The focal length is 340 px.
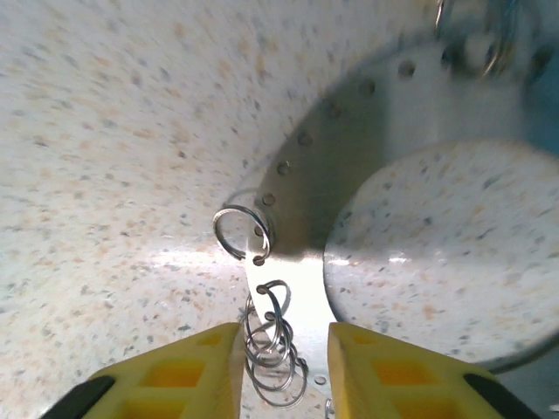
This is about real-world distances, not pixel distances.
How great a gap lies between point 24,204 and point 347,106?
0.417ft

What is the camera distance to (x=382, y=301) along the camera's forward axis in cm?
12.2

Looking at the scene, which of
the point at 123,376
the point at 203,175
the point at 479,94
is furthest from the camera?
the point at 203,175

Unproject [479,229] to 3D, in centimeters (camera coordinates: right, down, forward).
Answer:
(6.3, 0.5, 10.8)

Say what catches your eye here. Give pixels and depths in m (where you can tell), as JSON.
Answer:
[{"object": "keyring", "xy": [268, 236]}, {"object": "worktop", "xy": [105, 130], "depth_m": 0.117}]

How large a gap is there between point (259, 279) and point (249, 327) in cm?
2.2

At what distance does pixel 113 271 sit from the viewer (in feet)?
0.45

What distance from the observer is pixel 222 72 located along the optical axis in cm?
10.5

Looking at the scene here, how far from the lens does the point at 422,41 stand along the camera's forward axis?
9.4 cm

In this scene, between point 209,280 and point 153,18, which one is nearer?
point 153,18

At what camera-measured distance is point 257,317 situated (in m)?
0.13

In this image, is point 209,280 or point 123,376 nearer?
point 123,376

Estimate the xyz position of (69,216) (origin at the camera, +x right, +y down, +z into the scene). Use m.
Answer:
(-0.082, 0.001, 0.131)

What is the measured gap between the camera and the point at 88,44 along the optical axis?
10.8 centimetres

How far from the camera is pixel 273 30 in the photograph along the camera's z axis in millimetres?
98

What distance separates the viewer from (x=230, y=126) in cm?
11.0

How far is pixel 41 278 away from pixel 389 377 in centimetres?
14.4

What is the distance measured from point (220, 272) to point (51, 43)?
0.10 m
